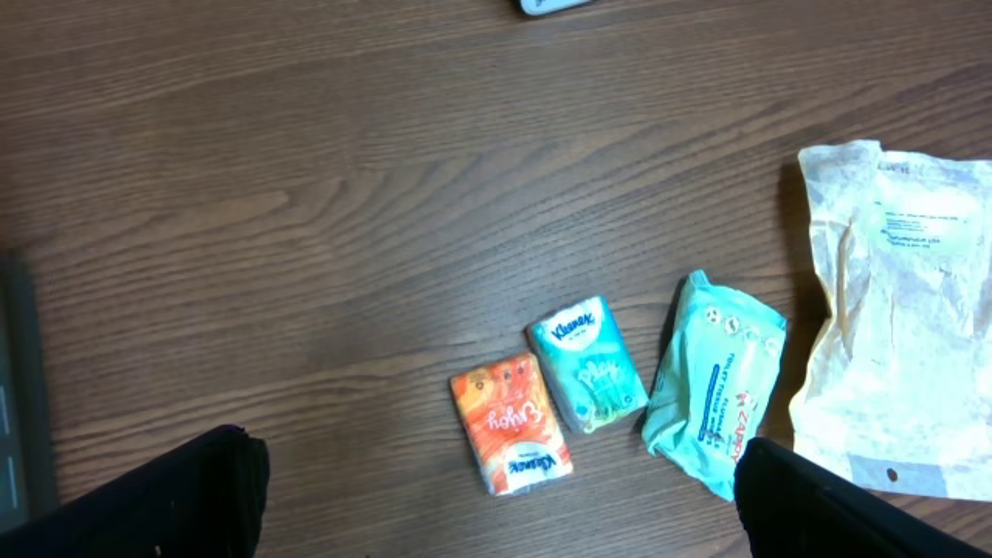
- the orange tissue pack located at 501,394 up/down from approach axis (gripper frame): Down by 11.6 centimetres
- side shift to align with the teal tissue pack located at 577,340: Right by 4.7 centimetres
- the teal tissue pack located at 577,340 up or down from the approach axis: Down
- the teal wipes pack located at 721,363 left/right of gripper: Right
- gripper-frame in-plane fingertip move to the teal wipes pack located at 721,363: Right by 14.0 centimetres; down by 11.3 centimetres
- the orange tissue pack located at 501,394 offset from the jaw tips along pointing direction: 16.3 centimetres
